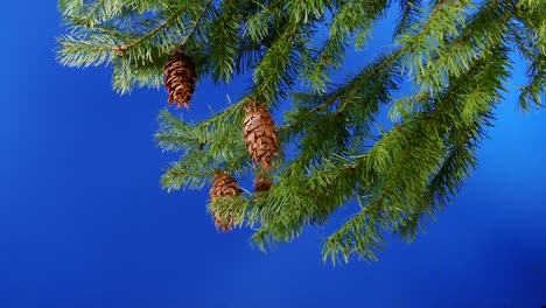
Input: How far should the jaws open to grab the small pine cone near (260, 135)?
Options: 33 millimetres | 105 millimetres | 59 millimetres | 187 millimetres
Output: 33 millimetres
